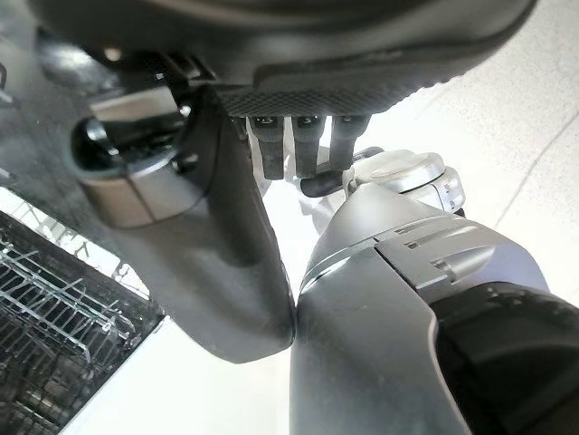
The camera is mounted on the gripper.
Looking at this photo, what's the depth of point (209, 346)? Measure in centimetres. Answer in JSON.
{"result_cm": 7.9}

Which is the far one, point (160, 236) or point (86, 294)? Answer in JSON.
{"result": "point (86, 294)"}

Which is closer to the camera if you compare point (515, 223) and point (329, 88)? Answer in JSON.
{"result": "point (329, 88)"}

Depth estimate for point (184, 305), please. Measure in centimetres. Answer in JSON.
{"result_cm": 6.6}

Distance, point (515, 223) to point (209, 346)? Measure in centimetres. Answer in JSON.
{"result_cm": 82.7}

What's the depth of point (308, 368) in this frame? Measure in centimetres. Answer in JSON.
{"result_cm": 8.5}

